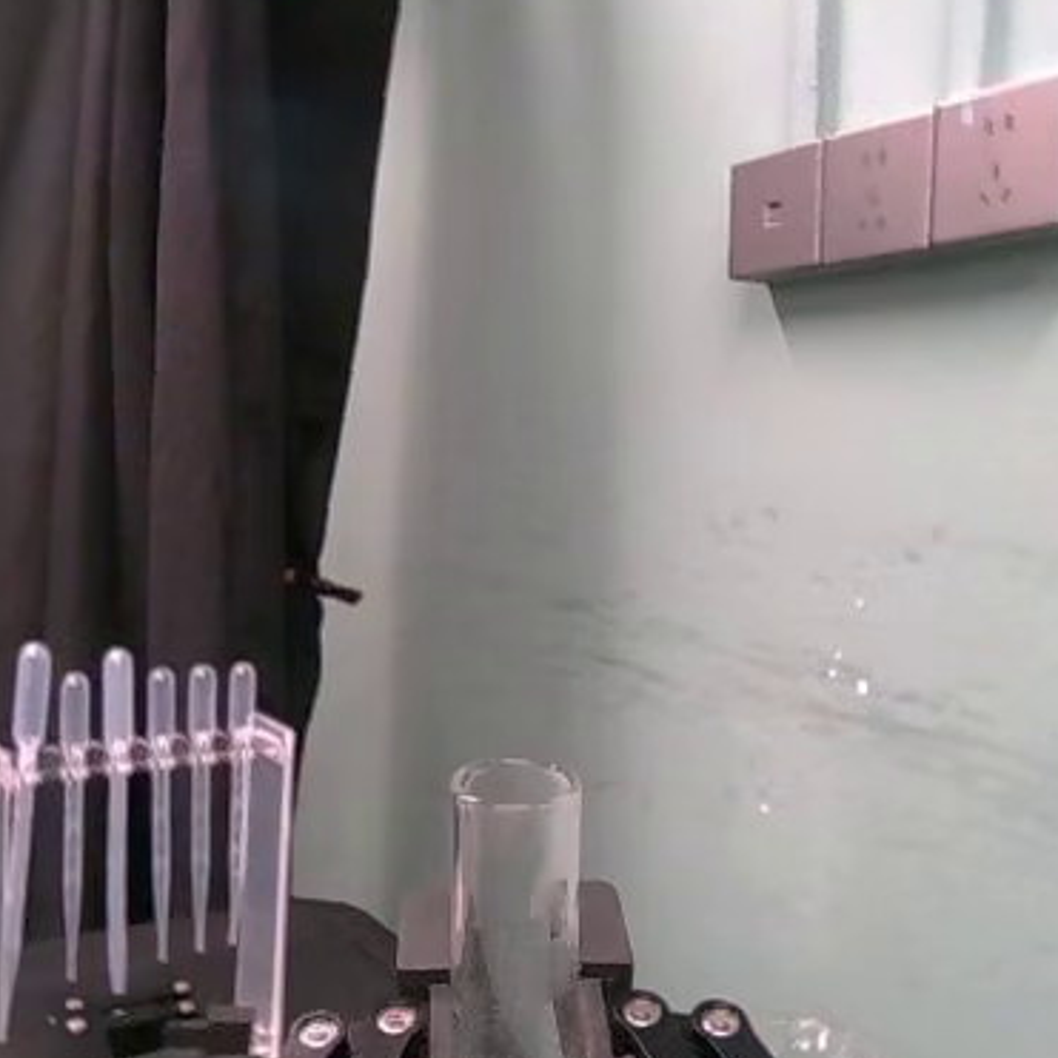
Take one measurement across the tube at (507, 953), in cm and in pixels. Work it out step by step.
Actual span ≈ 1.7 cm
Edges: (452, 953), (577, 953)
Span in the image = 577 - 452 = 125 px
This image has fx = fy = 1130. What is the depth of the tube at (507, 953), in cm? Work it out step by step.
Depth = focal length · actual span / span in the image = 1130 · 1.7 / 125 = 15.4 cm
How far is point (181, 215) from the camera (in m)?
0.927
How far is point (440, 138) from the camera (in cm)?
131.8
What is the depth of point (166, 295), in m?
0.933
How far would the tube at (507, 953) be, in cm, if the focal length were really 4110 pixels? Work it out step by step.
Depth = focal length · actual span / span in the image = 4110 · 1.7 / 125 = 55.9 cm
